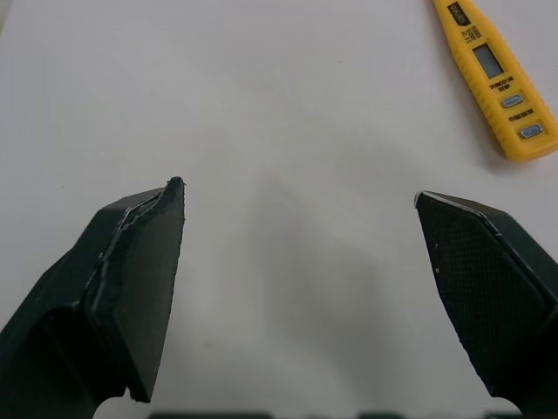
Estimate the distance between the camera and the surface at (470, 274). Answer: 0.07 m
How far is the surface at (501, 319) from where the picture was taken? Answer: 0.06 m
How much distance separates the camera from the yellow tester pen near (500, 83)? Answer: 0.14 m
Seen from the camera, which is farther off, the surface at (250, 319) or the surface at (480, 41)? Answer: The surface at (480, 41)
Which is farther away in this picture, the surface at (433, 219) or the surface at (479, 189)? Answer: The surface at (479, 189)
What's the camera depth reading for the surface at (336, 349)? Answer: 0.10 m
